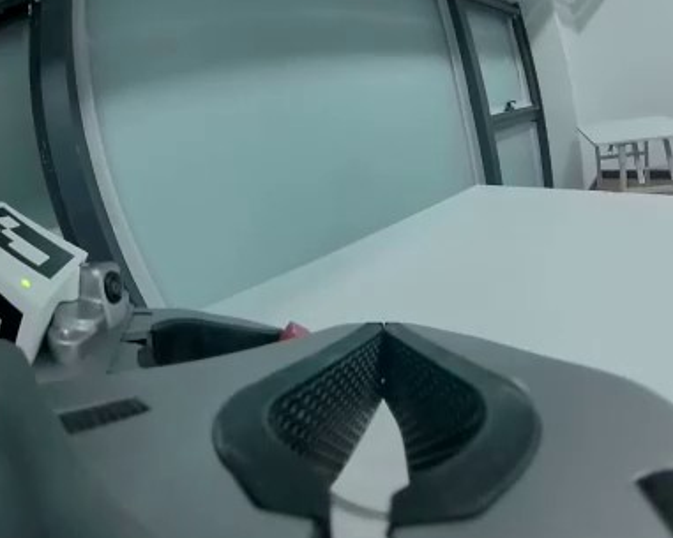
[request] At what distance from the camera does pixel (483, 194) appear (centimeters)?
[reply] 60.3 centimeters
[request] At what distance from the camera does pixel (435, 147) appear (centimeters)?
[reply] 106.8 centimeters
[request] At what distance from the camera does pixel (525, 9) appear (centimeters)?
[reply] 94.2 centimeters
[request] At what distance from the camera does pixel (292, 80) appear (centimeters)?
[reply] 72.7 centimeters
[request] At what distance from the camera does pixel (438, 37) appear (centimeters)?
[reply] 89.3 centimeters
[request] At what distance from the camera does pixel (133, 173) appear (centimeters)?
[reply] 63.6 centimeters
